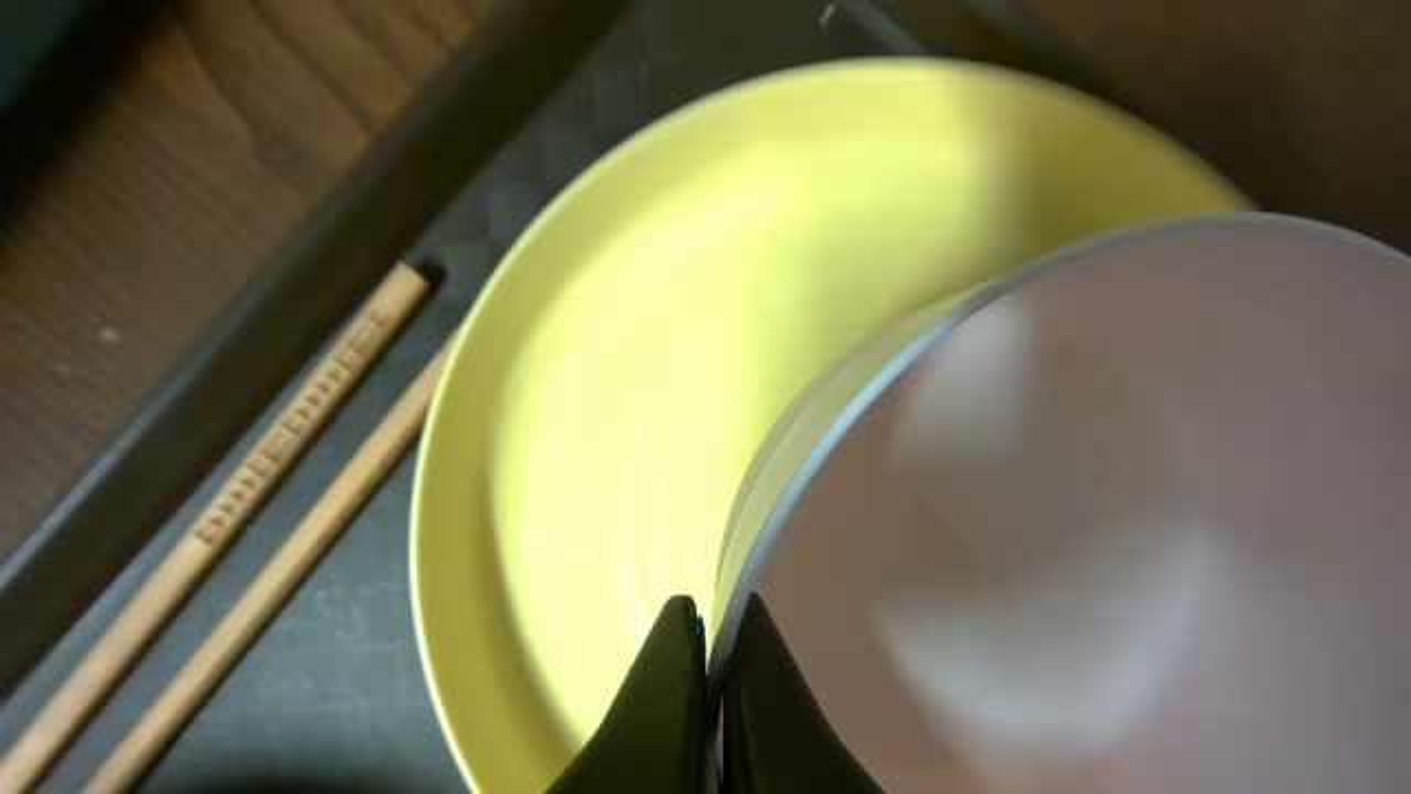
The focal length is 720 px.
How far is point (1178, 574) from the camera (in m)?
0.143
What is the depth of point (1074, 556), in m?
0.147
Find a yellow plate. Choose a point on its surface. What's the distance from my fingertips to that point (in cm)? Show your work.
Where the fingertips would meet: at (697, 656), depth ~ 9.5 cm
Yellow plate: at (860, 184), depth ~ 15.1 cm
Ahead = object depth - fingertip depth = 15.1 - 9.5 = 5.6 cm
Right of the fingertips ~ 3.4 cm
Down from the fingertips ~ -7.9 cm
Total distance = sqrt(ahead**2 + right**2 + down**2) = sqrt(5.6**2 + 3.4**2 + (-7.9)**2) = 10.3 cm
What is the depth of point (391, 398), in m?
0.157
